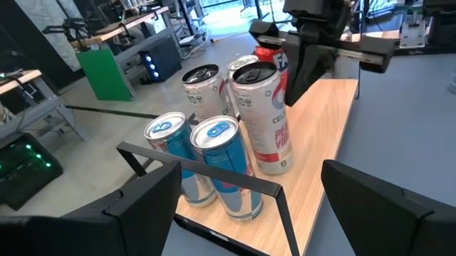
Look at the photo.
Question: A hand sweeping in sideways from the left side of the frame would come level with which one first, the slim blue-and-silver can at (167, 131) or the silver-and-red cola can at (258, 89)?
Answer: the slim blue-and-silver can

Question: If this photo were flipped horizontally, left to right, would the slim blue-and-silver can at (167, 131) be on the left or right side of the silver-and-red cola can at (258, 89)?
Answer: right

